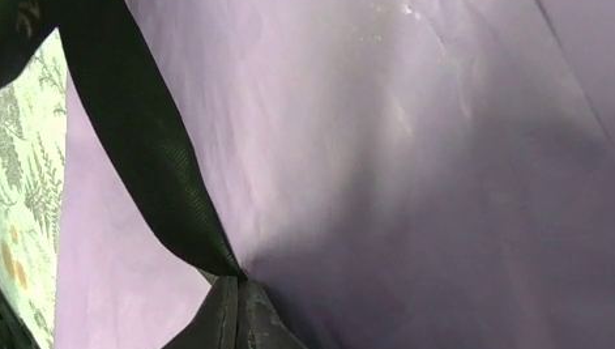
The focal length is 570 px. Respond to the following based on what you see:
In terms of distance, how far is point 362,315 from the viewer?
0.386 feet

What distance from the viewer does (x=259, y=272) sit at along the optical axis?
5.52 inches

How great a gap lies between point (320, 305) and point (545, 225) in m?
0.054

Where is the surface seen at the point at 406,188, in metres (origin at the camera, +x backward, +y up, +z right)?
(-0.104, -0.003, 0.017)

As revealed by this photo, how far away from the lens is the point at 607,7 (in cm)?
7.6

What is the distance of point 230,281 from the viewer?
13.0 cm

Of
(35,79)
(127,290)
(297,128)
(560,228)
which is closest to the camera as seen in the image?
(560,228)

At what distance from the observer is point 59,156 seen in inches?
13.32

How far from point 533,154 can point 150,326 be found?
5.79 inches

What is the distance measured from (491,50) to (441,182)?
0.075ft

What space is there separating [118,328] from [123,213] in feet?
0.162

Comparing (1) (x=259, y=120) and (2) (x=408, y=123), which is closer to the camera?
(2) (x=408, y=123)

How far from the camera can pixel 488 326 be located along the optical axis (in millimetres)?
98

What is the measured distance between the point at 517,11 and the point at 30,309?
499 mm

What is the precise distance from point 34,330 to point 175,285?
380mm

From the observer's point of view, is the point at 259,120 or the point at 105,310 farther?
the point at 105,310

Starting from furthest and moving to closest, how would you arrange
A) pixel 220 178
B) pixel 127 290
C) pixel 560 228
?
1. pixel 127 290
2. pixel 220 178
3. pixel 560 228

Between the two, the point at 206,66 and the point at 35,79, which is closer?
the point at 206,66

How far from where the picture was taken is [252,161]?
0.134 meters

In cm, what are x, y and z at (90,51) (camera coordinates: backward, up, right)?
(-15.9, 3.5, -6.2)

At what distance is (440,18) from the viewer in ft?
0.305

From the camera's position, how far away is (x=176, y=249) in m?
0.157

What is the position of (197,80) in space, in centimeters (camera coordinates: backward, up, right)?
(-14.5, 2.4, -2.9)
